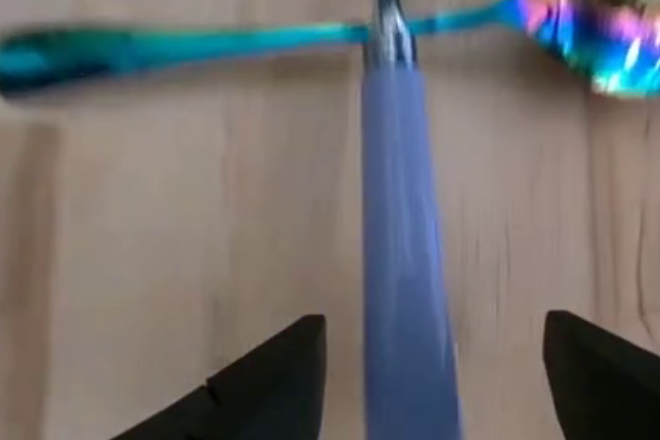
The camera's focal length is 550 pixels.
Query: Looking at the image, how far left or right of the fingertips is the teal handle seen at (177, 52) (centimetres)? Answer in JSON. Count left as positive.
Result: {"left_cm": 5.9}
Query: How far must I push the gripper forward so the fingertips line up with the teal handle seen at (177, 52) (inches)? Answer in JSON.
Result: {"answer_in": 1.5}
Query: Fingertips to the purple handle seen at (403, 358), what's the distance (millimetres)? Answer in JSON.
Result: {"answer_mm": 11}
